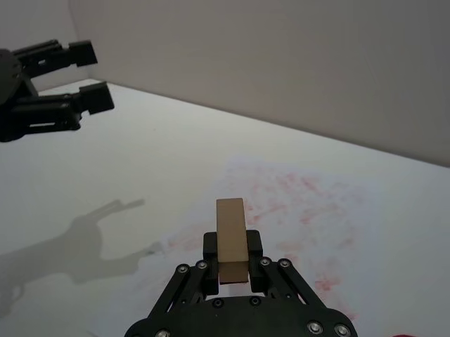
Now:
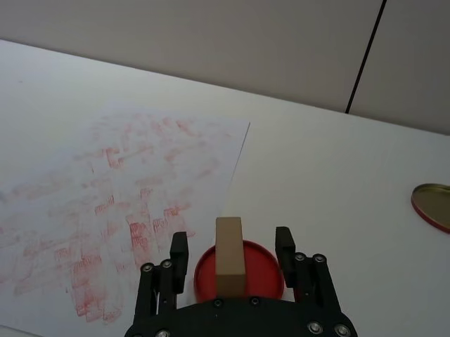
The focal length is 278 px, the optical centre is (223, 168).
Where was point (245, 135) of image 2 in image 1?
[379, 199]
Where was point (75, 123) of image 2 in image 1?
[205, 174]
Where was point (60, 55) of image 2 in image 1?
[177, 102]
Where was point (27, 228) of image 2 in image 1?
hidden
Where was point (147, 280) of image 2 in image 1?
on the gripper
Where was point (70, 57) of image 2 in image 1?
[186, 104]
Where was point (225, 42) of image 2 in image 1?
[348, 98]
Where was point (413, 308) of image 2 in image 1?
out of view
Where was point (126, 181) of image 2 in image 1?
[267, 243]
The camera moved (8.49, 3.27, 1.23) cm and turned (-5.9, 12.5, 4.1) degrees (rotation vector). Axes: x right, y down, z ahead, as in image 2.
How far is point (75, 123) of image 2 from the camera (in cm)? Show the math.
In image 1: (205, 174)
Lens distortion: small
Without the rotation = (205, 174) rotated by (5.9, -12.5, -4.1) degrees = (142, 148)
Disparity in x = 142 − 75 = 67 px
Pixels from centre = 142 − 223 = -81 px
Depth = (focal length × move right − pixels from centre × move ahead) ÷ disparity = (278 × 8.49 − (-81) × 1.23) ÷ 67 = (2360.22 − (-99.63)) ÷ 67 = 2459.85 ÷ 67 = 36.7 cm
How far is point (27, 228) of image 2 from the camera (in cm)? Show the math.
In image 1: hidden, so can't triangulate
Estimated depth ≈ 23.0 cm
